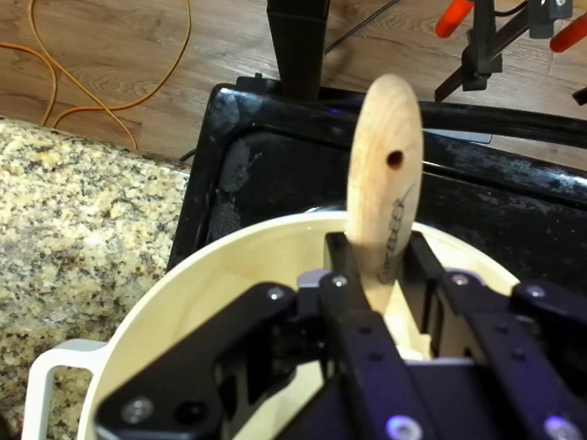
[INFO] Distance (the wooden spatula at (x=381, y=131), the point at (x=214, y=361)): 3.3 inches
[INFO] sensor-to-point at (x=492, y=125) distance: 15.4 inches
[INFO] distance camera to the wooden spatula at (x=381, y=131): 5.4 inches
[INFO] nearer of the point at (x=102, y=347) and the point at (x=175, y=132): the point at (x=102, y=347)
[INFO] the point at (x=57, y=422) depth: 15.3 inches
[INFO] the point at (x=173, y=22) range from camera: 48.7 inches
[INFO] greater camera distance (the point at (x=65, y=50), the point at (x=214, y=361)): the point at (x=65, y=50)
[INFO] the point at (x=492, y=125) to the point at (x=173, y=22) dist: 42.8 inches
